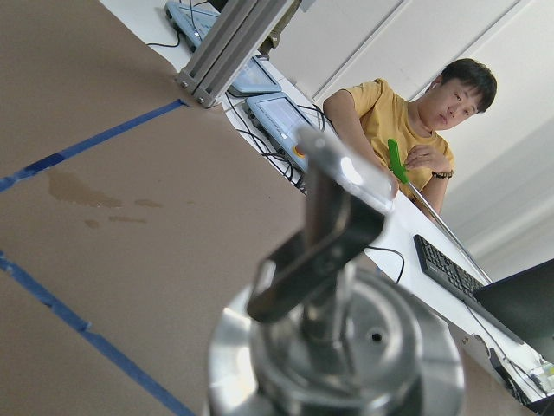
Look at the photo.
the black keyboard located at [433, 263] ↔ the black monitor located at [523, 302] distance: 33.0 centimeters.
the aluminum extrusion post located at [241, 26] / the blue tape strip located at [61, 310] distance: 40.6 centimeters.
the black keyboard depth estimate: 106.5 centimeters.
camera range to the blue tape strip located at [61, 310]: 29.5 centimeters.
